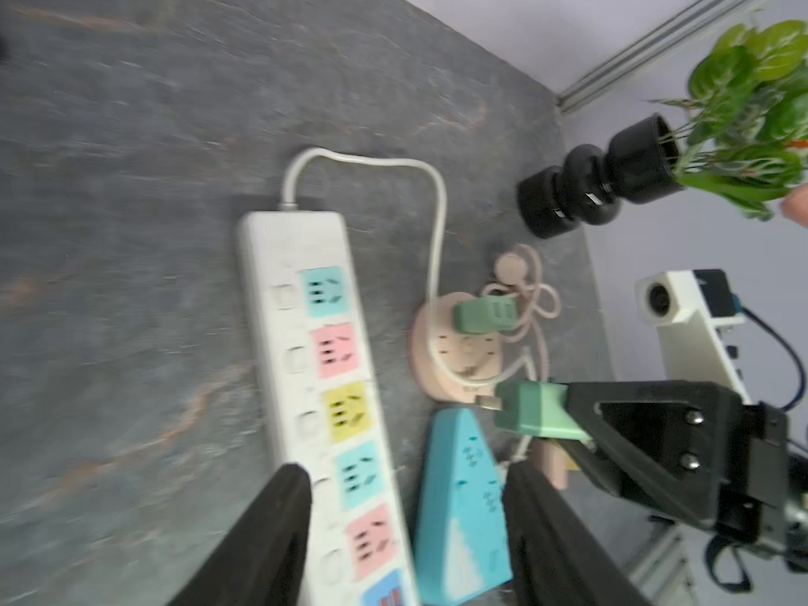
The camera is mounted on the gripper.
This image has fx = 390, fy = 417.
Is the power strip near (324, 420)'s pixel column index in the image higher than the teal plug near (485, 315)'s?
no
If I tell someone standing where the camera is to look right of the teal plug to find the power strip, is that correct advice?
no
